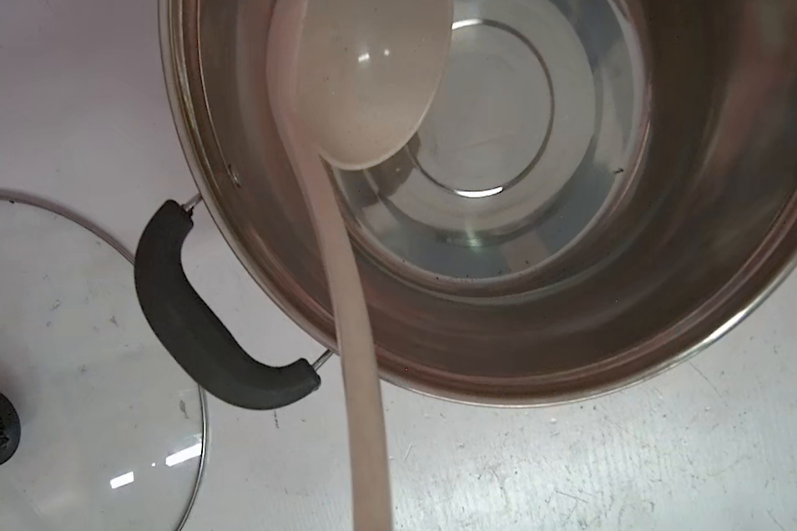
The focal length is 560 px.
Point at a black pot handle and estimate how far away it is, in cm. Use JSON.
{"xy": [250, 385], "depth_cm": 20.7}
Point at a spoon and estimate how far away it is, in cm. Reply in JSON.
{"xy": [361, 19], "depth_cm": 21.2}
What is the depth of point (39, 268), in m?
0.330
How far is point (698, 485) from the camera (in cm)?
35.2
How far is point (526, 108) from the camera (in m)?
0.323
